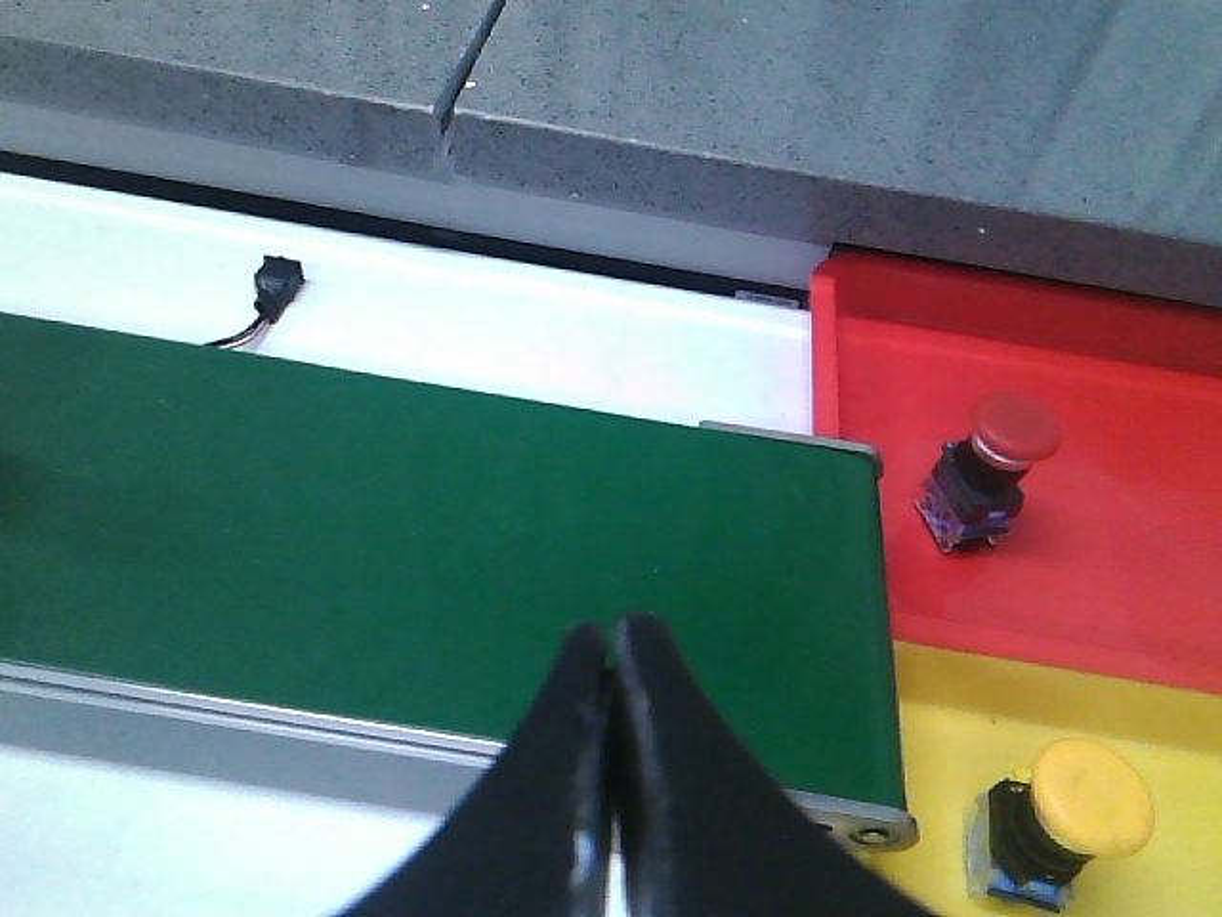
Prompt: Determine the physical width of the yellow button at 1093,801. Report lengths in m. Leave out the unit.
Response: 0.036

Prompt: Is it the red tray at 1104,574 or the yellow button at 1093,801 that's closer to the camera?
Response: yellow button

Prompt: Determine the physical width of the red-capped button at 1016,425. Report lengths in m. Leave out the unit.
Response: 0.034

Prompt: Compute the depth of the yellow tray at 978,715 in camera coordinates. Report lengths in m. Leave out the unit.
Response: 0.381

